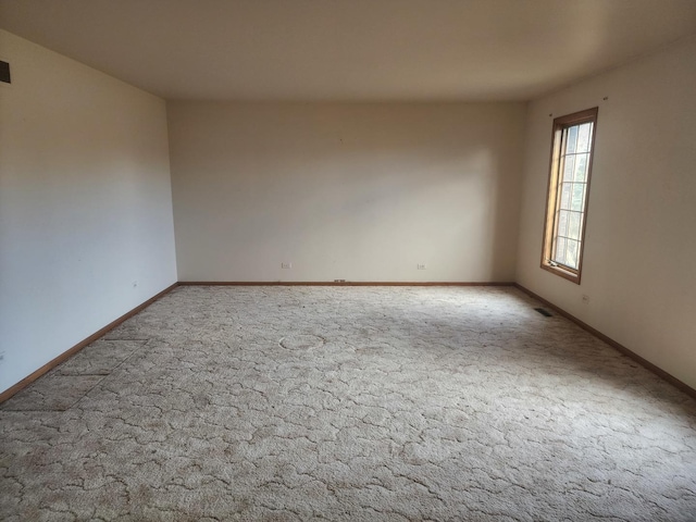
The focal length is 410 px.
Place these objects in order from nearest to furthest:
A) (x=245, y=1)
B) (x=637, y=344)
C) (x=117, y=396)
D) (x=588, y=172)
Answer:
1. (x=245, y=1)
2. (x=117, y=396)
3. (x=637, y=344)
4. (x=588, y=172)

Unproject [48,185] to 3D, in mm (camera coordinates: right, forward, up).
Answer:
(-2443, 3355, 616)

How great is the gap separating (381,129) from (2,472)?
528 cm

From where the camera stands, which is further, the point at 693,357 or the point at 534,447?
the point at 693,357

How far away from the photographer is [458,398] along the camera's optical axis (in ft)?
9.73

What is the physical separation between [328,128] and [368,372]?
3768mm

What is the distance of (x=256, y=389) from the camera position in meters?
3.07

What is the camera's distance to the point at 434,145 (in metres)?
5.88

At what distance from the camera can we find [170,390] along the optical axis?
3.05 m

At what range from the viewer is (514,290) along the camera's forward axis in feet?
19.5

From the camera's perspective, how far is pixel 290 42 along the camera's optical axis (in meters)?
3.17

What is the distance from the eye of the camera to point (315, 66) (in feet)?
12.7

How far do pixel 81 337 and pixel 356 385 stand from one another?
2.63 meters

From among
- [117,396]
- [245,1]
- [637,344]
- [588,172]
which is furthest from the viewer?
[588,172]

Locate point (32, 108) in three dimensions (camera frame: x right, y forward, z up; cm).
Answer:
(-244, 318, 118)

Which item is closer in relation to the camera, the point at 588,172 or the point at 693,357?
the point at 693,357

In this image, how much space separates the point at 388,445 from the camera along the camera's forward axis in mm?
2428

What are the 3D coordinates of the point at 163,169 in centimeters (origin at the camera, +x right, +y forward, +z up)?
(-255, 568, 127)

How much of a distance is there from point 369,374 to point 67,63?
3.73 metres

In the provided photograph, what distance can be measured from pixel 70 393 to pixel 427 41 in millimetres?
3719

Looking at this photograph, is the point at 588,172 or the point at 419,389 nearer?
the point at 419,389

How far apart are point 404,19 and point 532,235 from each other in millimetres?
3876

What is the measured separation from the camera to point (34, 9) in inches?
99.8
